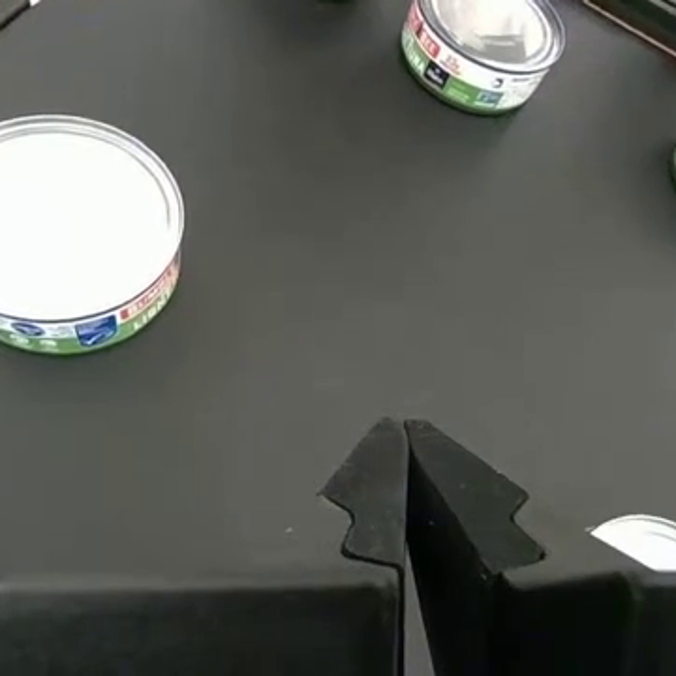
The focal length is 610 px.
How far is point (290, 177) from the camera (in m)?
0.283
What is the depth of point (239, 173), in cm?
27.7
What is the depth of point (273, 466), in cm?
22.5
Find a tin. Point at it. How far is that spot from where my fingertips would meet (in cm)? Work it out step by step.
Where the fingertips would meet: pixel (410, 444), depth ~ 10.9 cm
Tin: pixel (49, 209), depth ~ 21.1 cm
Forward = object depth - fingertip depth = 21.1 - 10.9 = 10.2 cm
Right of the fingertips ~ -11.6 cm
Down from the fingertips ~ -6.4 cm
Total distance = sqrt(forward**2 + right**2 + down**2) = sqrt(10.2**2 + (-11.6)**2 + (-6.4)**2) = 16.7 cm
